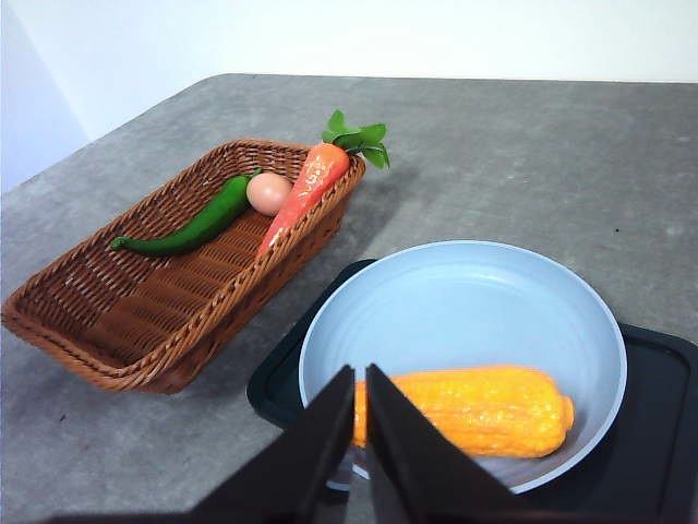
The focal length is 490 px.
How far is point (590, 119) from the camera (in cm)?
54.8
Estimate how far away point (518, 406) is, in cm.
25.1
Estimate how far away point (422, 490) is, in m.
0.069
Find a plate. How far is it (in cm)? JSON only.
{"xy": [469, 307], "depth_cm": 36.0}
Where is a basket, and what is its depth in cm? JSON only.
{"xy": [165, 296], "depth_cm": 44.3}
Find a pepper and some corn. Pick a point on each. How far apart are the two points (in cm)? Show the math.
Pepper: at (191, 224), depth: about 47.2 cm
Corn: at (469, 409), depth: about 25.4 cm
Difference across the image: about 24.4 cm
Depth difference = 47.2 - 25.4 = 21.8 cm
Total distance = sqrt(difference across the image^2 + depth difference^2) = sqrt(24.4^2 + 21.8^2) = 32.7 cm
